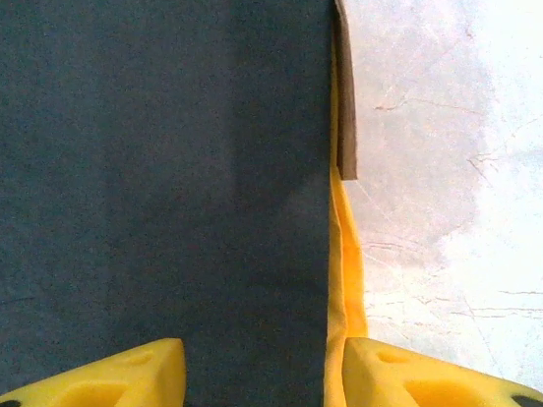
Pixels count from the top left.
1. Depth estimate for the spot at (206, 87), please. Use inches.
3.4 in
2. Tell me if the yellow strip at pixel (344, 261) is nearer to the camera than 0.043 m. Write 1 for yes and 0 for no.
0
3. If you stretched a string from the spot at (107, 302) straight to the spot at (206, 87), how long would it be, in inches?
2.2 in
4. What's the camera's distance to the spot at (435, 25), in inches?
5.0 in
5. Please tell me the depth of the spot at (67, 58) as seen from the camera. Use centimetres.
8.9 cm
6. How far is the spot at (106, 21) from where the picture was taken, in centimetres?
8.8 cm
